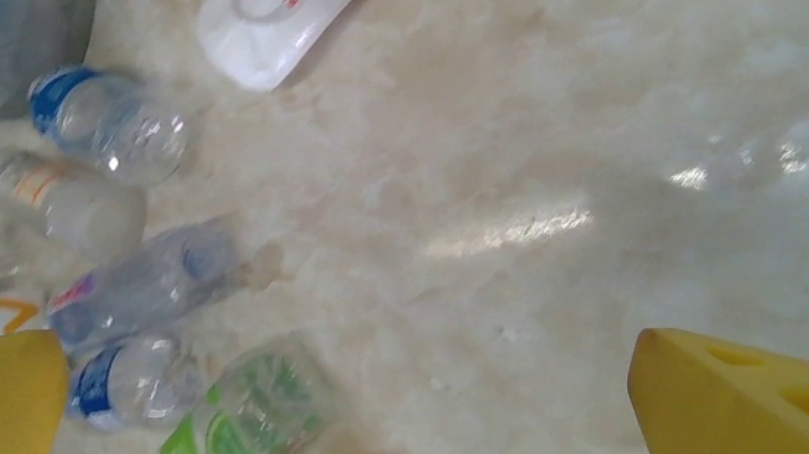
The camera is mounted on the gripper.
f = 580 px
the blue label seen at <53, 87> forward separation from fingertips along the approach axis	31.1 centimetres
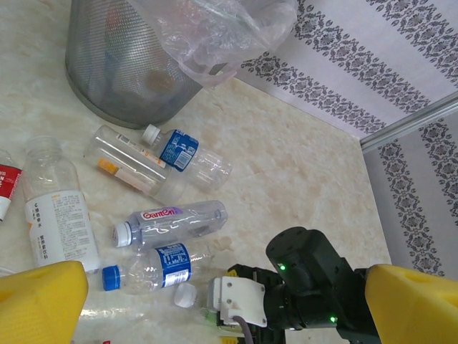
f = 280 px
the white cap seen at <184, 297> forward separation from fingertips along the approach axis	22.5 centimetres
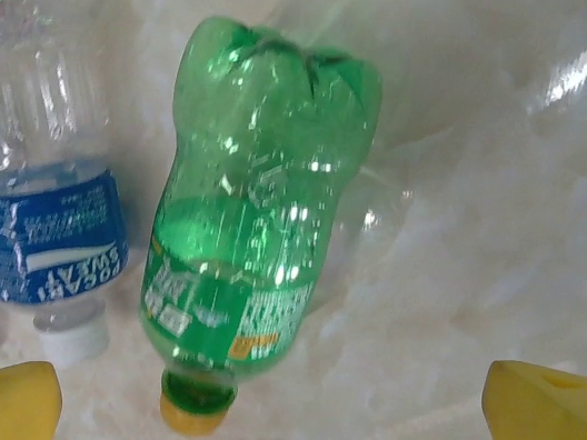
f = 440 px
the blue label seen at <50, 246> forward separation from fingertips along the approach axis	8.1 centimetres
